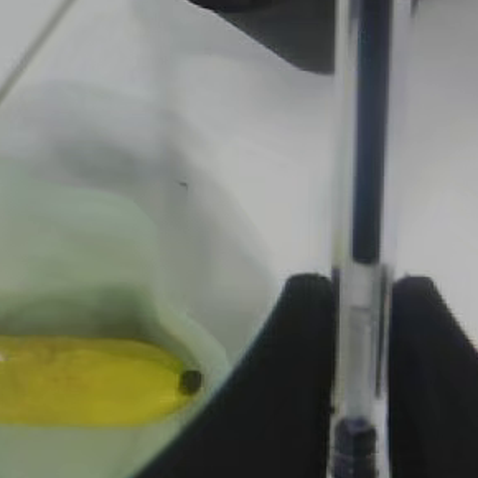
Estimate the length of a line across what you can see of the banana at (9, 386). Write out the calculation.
True span ~ 3.6 cm
Edge pixels: (9, 337), (9, 422)
Apparent span = 422 - 337 = 85 px
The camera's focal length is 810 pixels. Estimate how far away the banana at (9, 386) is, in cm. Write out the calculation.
Depth = focal length * true span / apparent span = 810 * 3.6 / 85 = 34.3 cm
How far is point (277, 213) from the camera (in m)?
0.37
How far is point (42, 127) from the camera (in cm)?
41.1
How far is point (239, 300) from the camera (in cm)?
36.7
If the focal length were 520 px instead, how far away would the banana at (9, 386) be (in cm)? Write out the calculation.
Depth = focal length * true span / apparent span = 520 * 3.6 / 85 = 22.0 cm
